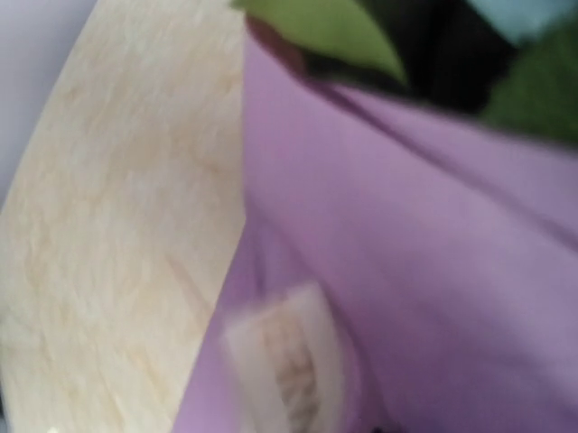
**Find the depth of the point at (117,402). Answer in centimeters.**
28.9

**Kindly provide the distance between the point at (81,291) and the point at (91,90). Answer in centimeters.**
22.0

**How far would I have to move to get from the point at (117,402) to the point at (13,250) in a straight line in centimeters?**
33.4

